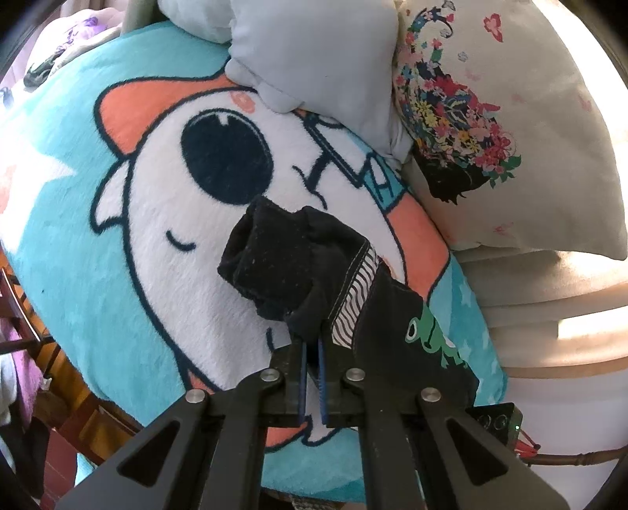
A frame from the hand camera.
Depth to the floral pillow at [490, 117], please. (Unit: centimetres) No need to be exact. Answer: 14
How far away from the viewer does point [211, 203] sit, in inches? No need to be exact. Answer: 7
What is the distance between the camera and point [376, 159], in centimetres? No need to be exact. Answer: 29
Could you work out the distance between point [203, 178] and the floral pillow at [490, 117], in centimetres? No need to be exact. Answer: 26
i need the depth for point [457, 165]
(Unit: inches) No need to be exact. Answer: 8
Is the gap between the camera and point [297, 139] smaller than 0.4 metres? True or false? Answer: True
